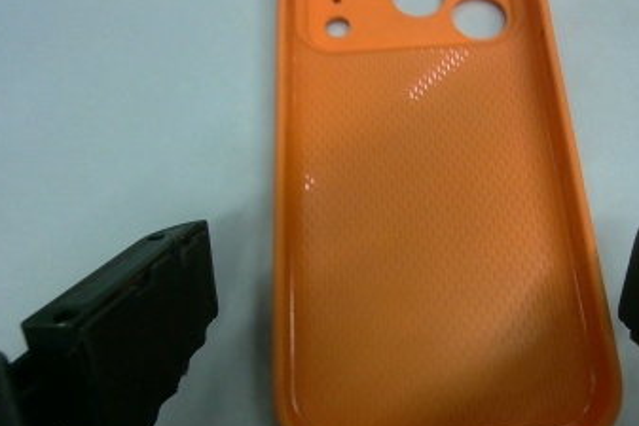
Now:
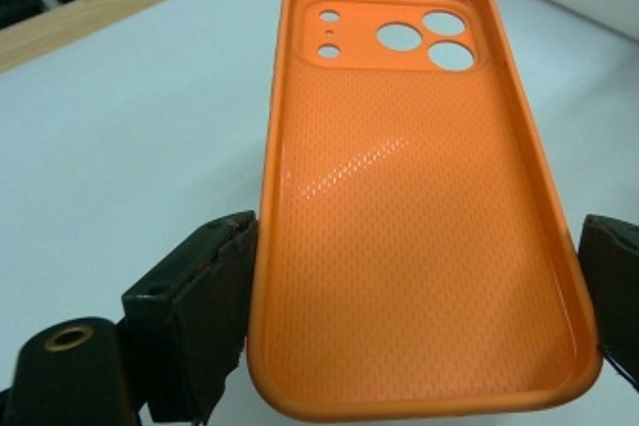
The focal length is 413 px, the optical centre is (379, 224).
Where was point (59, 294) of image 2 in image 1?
[59, 55]
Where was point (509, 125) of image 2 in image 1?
moved
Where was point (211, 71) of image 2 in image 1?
out of view
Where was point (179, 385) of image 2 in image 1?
on the gripper
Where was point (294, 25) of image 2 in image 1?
moved
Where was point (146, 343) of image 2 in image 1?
on the gripper
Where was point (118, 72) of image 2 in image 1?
out of view
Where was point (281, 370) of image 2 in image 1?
moved
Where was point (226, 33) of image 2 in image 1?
out of view
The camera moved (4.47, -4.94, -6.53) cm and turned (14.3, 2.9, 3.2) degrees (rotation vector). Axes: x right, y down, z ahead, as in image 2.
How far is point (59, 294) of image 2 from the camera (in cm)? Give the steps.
Match in image 1: (59, 55)
Lens distortion: small
Corrected for the turn = (59, 55) rotated by (-14.3, -2.9, -3.2) degrees = (40, 180)
Parallax in y = 180 − 294 = -114 px
Pixels from centre = 180 − 224 = -44 px
Depth = (focal length × move down − pixels from centre × move ahead) ÷ parallax = (413 × (-4.94) − (-44) × (-6.53)) ÷ (-114) = (-2040.22 − 287.32) ÷ (-114) = -2327.54 ÷ (-114) = 20.4 cm
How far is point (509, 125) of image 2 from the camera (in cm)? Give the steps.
Match in image 1: it moved, so can't triangulate
Depth ≈ 11.9 cm
